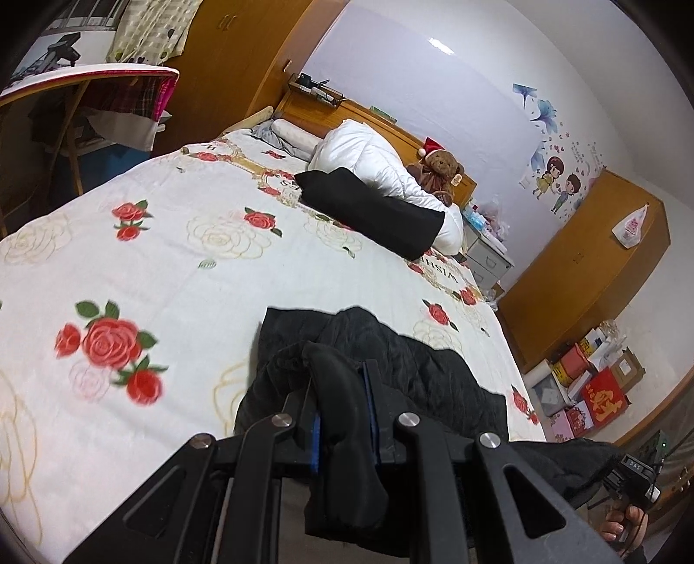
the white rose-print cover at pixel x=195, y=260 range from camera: 43.8 cm
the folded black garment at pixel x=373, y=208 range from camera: 90.8 cm
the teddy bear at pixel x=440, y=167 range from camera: 142.0 cm
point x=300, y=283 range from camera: 55.1 cm
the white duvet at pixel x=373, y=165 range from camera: 109.8 cm
